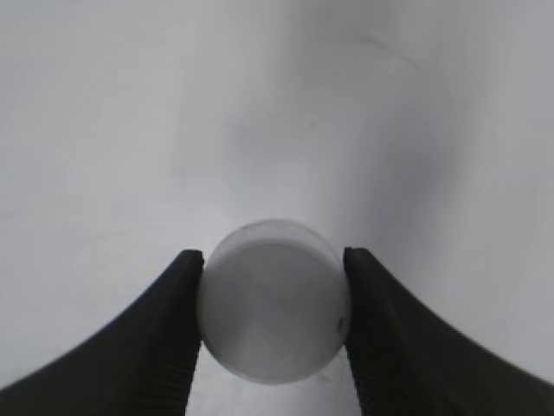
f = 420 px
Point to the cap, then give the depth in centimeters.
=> <273, 302>, 10.1cm
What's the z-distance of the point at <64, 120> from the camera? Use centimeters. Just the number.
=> 21.6
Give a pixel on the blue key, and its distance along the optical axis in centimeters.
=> No blue key visible.
